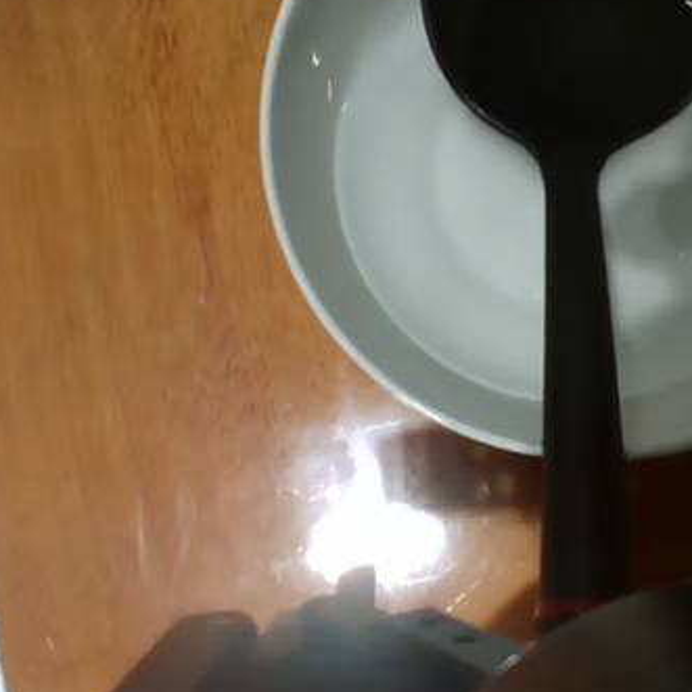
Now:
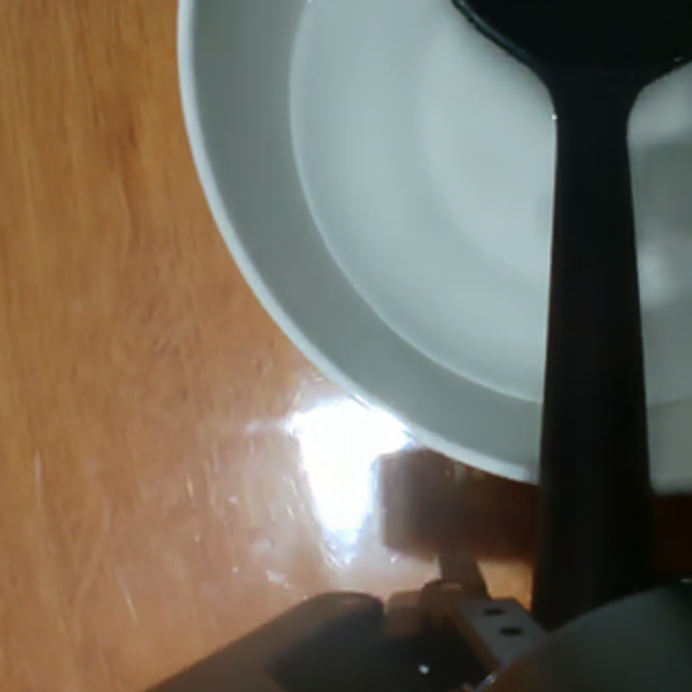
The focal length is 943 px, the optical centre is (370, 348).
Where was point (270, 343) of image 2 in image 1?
[321, 365]
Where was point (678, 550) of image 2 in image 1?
[655, 518]
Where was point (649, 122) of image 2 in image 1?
[614, 180]
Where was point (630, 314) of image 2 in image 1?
[605, 332]
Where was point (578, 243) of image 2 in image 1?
[560, 276]
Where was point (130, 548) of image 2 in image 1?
[213, 534]
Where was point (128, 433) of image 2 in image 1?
[209, 441]
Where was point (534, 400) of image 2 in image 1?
[536, 399]
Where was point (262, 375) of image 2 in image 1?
[315, 389]
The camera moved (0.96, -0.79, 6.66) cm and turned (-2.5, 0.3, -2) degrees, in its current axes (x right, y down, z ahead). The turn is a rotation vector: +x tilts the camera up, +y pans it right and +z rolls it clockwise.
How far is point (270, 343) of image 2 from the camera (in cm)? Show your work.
In image 1: (321, 365)
Lens distortion: small
Without the rotation = (321, 365) rotated by (2.5, -0.3, 2) degrees = (316, 322)
Shift in x = 316 − 270 = 46 px
Pixels from centre = 316 − 370 = -54 px
Depth = (focal length × move right − pixels from centre × move ahead) / shift = (943 × 0.96 − (-54) × 6.66) / 46 = (905.28 − (-359.64)) / 46 = 1264.92 / 46 = 27.5 cm
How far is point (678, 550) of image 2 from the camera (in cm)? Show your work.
In image 1: (655, 518)
Lens distortion: small
Without the rotation = (655, 518) rotated by (2.5, -0.3, 2) degrees = (642, 485)
Shift in y = 485 − 550 = -65 px
Pixels from centre = 485 − 348 = 137 px
Depth = (focal length × move down − pixels from centre × move ahead) / shift = (943 × (-0.79) − 137 × 6.66) / (-65) = (-744.97 − 912.42) / (-65) = -1657.39 / (-65) = 25.5 cm
